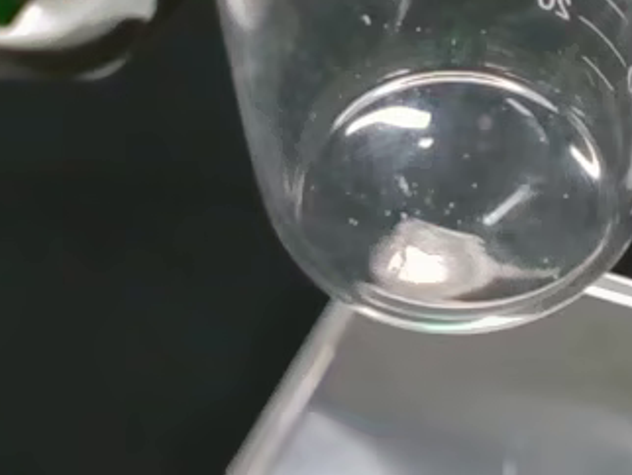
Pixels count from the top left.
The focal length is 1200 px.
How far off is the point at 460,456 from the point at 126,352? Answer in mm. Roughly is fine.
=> 188 mm.
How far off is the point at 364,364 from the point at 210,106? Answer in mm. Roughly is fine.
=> 265 mm.
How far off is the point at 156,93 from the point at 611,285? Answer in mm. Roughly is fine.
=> 313 mm.
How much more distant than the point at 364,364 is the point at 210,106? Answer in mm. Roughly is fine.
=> 223 mm.
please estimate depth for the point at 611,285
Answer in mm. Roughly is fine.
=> 474 mm.
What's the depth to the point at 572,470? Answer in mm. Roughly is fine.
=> 415 mm.
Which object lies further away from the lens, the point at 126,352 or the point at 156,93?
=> The point at 156,93.
